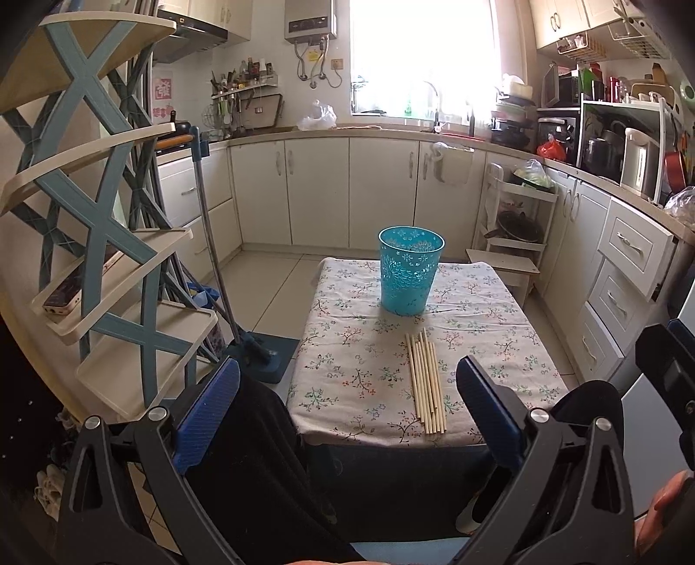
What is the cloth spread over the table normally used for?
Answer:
Covering and protecting a table
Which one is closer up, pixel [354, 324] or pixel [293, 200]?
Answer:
pixel [354, 324]
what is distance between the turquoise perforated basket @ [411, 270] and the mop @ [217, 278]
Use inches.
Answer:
About 20.0 in apart.
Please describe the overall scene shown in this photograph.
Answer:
The photograph shows a kitchen with pale cabinets along the walls and a bright window above the counter. In the foreground, a table covered with a floral cloth holds a perforated turquoise basket and a group of thin, light-coloured sticks. A shelf unit with crossed blue-grey supports stands on the left, and black gripper parts are visible along the lower edge.
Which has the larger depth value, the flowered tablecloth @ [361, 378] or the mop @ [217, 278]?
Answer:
The mop lies farther out.
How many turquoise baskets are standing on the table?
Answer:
One
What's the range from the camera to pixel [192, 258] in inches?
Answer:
Looks like 49.5 in.
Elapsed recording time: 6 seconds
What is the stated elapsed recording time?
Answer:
6 seconds
